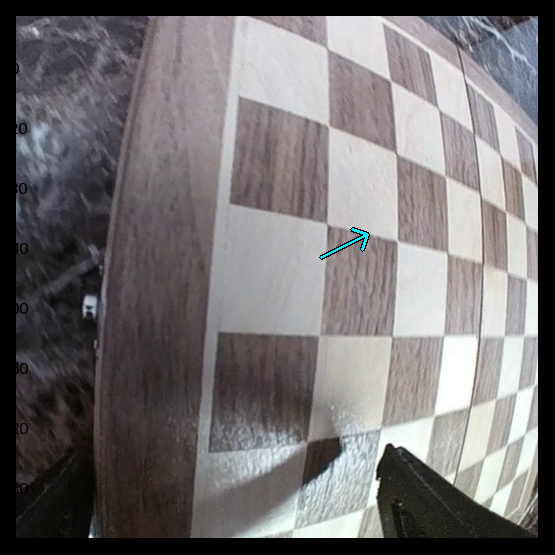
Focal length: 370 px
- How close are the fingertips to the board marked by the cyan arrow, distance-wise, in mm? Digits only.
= 80
